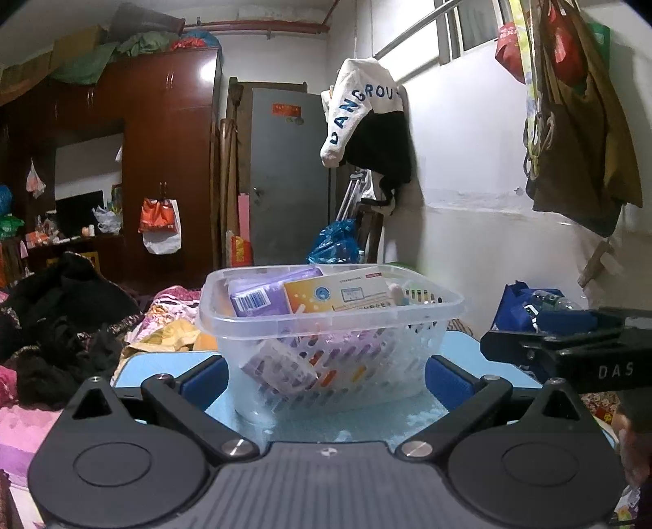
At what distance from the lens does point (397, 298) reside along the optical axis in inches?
15.01

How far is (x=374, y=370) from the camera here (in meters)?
0.306

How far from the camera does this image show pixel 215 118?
7.175ft

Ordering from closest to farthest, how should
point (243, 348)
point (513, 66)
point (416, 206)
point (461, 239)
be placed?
point (243, 348), point (513, 66), point (461, 239), point (416, 206)

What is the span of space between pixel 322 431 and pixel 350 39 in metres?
2.713

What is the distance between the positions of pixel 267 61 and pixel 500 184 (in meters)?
2.724

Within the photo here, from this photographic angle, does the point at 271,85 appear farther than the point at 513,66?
Yes

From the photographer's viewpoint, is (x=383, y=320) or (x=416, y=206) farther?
(x=416, y=206)

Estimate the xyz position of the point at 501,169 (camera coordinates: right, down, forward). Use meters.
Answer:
(0.594, -0.406, 0.849)

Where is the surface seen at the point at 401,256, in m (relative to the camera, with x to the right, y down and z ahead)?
(0.400, -0.171, 1.569)

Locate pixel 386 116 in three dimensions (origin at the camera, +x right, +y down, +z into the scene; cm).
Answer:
(29.6, -85.0, 131.0)

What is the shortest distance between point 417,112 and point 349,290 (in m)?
1.338

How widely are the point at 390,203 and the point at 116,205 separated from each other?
239.7cm

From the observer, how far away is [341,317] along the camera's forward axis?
0.256 metres

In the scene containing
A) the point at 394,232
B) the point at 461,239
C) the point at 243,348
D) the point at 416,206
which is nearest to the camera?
the point at 243,348

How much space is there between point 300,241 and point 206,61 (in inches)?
74.05

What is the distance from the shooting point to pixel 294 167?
2603mm

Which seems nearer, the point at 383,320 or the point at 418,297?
the point at 383,320

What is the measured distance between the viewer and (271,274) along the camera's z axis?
395mm

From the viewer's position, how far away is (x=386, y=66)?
1445 mm

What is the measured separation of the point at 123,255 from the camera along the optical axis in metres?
2.117

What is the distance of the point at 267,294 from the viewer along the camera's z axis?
0.340m

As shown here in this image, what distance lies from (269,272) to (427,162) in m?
1.158
